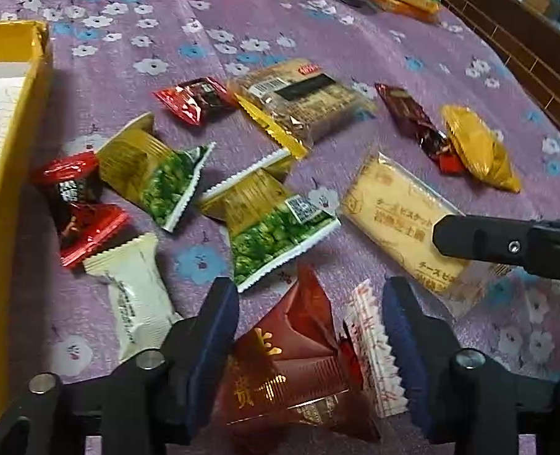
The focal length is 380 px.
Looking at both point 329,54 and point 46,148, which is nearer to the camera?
point 46,148

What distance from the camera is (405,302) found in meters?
0.102

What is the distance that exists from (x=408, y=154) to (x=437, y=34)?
1.067 ft

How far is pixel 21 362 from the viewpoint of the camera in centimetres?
12.0

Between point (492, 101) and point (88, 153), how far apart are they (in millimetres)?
411

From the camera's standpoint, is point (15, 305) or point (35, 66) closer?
point (15, 305)

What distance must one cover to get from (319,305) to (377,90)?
0.257 meters

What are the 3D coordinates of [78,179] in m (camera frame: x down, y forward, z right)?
(-0.021, 0.163, -0.097)

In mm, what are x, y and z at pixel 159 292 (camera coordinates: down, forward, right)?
(25, 140, -46)

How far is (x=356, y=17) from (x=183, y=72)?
0.856 ft

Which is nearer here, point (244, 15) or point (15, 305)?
point (15, 305)

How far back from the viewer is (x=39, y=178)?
0.162 meters

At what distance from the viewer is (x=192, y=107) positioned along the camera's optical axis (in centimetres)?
22.2

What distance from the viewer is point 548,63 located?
0.796 m

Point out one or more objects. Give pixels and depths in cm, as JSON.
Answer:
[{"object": "dark red packet", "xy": [284, 375], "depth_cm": 11.3}, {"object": "table", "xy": [329, 30], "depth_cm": 37.8}]

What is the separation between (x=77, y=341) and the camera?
5.30 inches

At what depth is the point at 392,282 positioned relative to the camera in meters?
0.112

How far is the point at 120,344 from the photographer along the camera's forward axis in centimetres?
13.8
